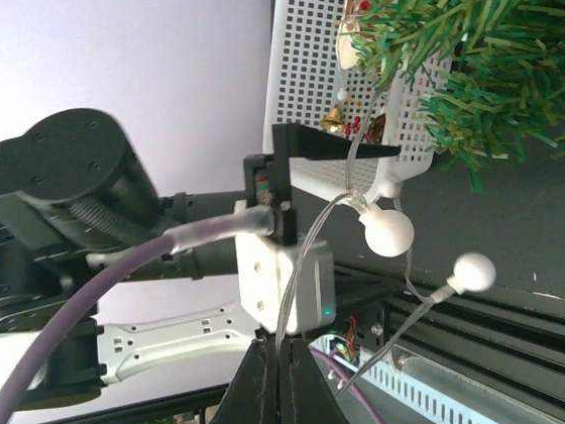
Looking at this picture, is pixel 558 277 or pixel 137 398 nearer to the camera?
pixel 558 277

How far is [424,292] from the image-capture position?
0.465m

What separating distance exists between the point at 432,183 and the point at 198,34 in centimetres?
57.7

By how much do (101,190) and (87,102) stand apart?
61.6 centimetres

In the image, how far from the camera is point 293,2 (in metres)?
0.545

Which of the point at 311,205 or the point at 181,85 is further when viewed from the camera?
the point at 181,85

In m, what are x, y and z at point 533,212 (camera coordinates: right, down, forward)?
(0.220, 0.001, 0.353)

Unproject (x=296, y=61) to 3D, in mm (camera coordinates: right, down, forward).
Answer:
(19, -214, 566)

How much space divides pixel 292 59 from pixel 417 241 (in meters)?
0.303

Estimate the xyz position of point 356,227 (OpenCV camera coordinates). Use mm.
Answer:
(106, 23, 571)

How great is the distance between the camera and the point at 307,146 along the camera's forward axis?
0.233 metres

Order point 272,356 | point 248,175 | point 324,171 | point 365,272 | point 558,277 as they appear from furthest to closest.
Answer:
1. point 365,272
2. point 324,171
3. point 558,277
4. point 248,175
5. point 272,356

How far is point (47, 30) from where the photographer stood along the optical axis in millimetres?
668

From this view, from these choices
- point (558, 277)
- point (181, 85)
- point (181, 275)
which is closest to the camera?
point (181, 275)

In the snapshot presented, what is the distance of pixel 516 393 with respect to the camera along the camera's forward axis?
366 millimetres

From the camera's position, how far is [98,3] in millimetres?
704

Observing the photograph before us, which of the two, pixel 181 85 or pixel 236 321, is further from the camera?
pixel 181 85

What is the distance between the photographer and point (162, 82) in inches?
29.96

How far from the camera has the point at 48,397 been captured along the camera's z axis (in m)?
0.393

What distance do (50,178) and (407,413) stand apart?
480 millimetres

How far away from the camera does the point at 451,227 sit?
0.428m

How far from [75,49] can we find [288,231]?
69.2 centimetres

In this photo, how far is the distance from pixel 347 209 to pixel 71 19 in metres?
0.584
